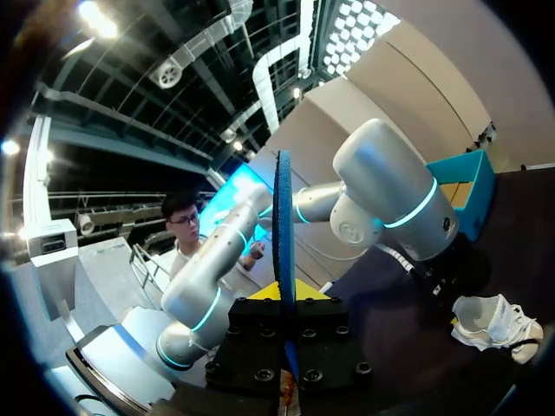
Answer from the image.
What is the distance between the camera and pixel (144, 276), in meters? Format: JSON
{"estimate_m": 1.442}

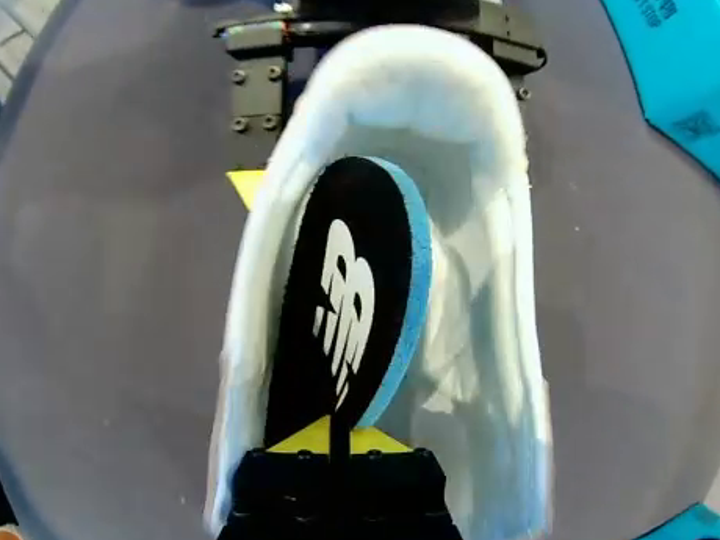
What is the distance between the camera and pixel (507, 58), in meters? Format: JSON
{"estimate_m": 0.099}

